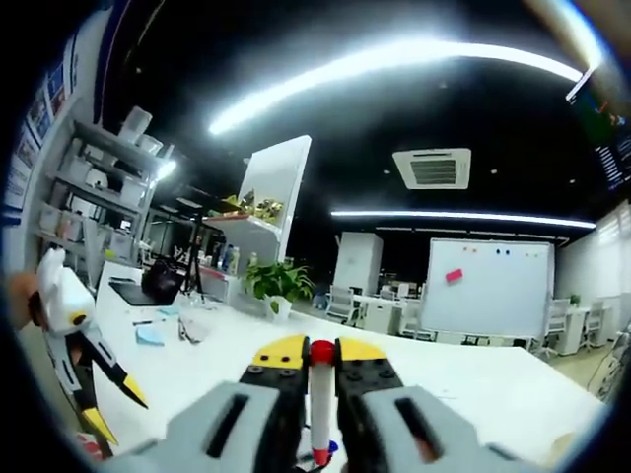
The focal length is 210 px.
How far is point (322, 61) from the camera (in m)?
1.373
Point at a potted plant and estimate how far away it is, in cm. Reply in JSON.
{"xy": [279, 283], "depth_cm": 96.0}
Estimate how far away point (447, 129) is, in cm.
176.6
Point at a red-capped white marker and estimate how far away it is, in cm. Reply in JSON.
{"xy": [322, 414], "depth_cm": 10.2}
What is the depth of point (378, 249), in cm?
583.2
